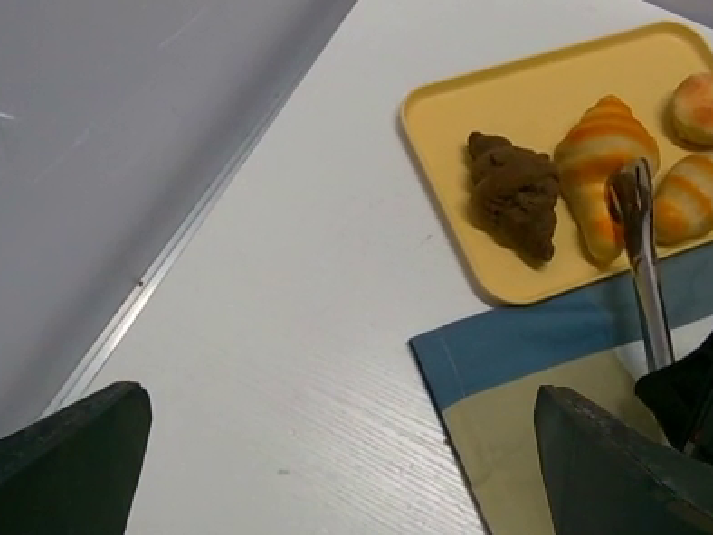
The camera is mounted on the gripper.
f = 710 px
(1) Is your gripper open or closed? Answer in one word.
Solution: Open
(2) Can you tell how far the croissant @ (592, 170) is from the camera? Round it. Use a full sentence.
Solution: Looking through the camera, the croissant @ (592, 170) is about 57 cm away.
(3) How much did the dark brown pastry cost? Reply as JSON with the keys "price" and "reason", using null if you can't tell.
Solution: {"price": null, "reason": "The photo doesn't show what the pastry cost."}
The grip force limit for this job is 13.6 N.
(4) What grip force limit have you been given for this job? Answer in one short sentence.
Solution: The grip force limit is 13.6 N.
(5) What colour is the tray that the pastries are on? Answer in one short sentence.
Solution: The tray is yellow.
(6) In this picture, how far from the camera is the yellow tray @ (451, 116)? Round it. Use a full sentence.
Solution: The yellow tray @ (451, 116) has a depth from the camera of 64 cm.
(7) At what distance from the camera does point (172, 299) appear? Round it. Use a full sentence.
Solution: From the viewpoint of this photo, point (172, 299) is 56 cm away.
